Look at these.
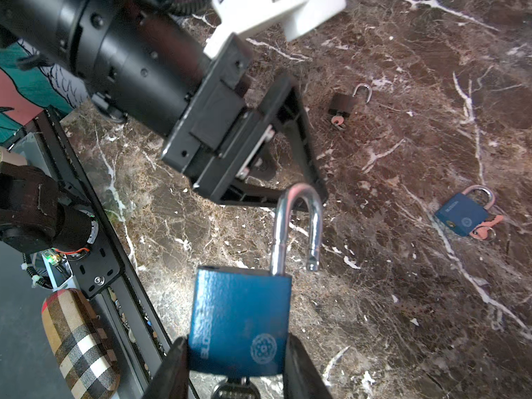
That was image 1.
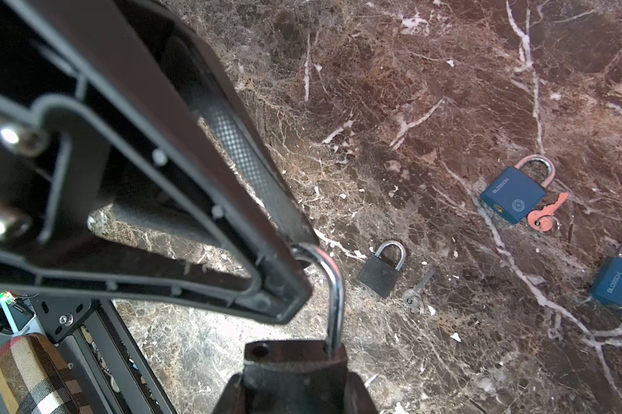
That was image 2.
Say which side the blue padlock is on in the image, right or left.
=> Right.
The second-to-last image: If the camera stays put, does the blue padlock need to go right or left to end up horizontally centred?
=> Left.
